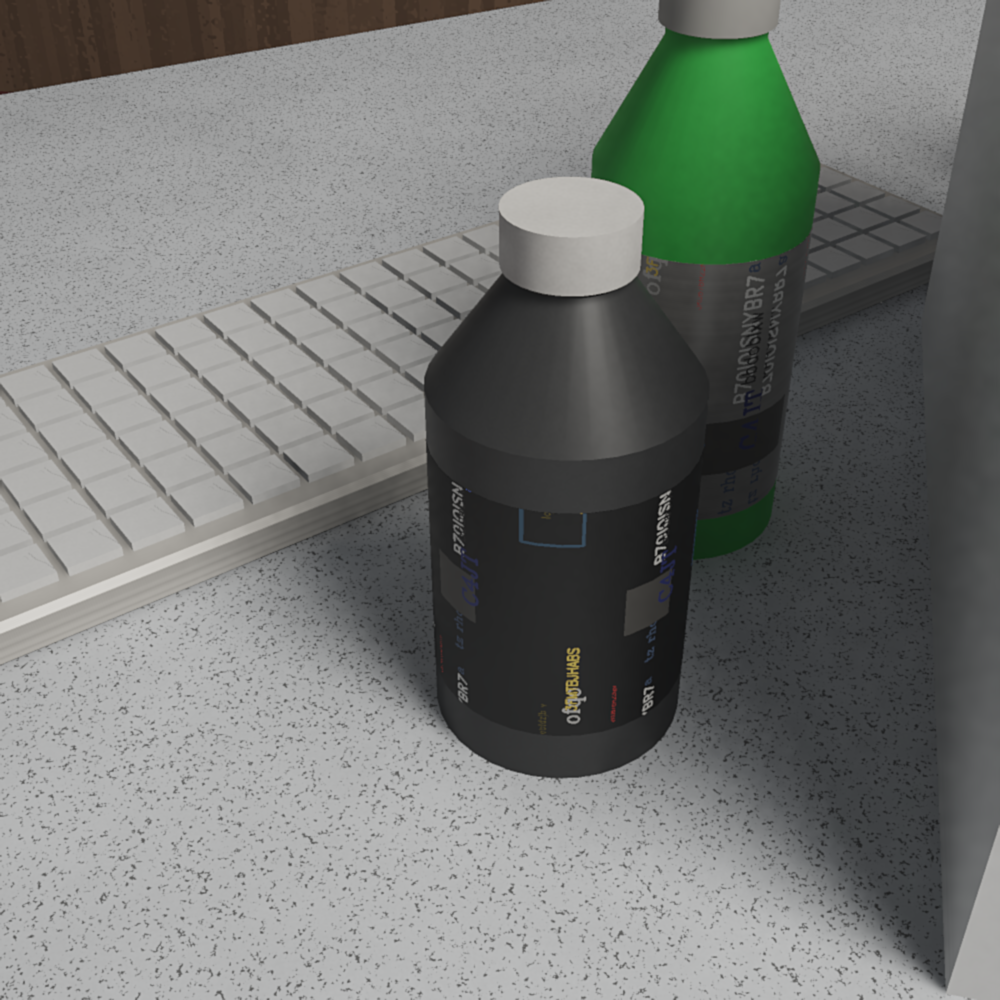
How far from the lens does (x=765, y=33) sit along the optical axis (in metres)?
0.34

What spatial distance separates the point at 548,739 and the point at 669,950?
0.06 m

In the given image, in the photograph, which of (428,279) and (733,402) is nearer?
(733,402)

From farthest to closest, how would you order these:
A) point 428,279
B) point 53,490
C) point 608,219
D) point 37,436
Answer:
point 428,279 > point 37,436 > point 53,490 > point 608,219

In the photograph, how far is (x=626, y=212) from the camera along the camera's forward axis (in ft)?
0.92

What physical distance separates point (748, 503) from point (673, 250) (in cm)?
8.8

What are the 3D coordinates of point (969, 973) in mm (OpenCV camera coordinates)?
(97, 98, 283)

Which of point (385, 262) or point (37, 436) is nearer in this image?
point (37, 436)

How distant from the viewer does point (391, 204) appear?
613mm

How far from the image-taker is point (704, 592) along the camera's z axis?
0.40m

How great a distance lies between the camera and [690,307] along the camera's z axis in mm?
357

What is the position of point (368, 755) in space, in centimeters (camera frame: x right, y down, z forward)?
(-3.3, 6.4, 34.4)

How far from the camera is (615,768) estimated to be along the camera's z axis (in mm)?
340

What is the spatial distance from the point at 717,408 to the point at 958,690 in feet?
0.33

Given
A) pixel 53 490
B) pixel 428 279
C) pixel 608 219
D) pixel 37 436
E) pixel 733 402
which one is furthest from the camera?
pixel 428 279

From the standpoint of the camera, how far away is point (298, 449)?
0.42 meters

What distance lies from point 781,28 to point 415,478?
1.683ft

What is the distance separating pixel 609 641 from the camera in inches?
12.30

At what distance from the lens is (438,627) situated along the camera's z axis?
33.6 cm

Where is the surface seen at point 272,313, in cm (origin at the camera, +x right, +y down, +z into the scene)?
(-8.3, -6.8, 49.6)

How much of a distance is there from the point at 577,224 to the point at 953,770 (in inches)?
6.05

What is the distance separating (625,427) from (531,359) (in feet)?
0.08
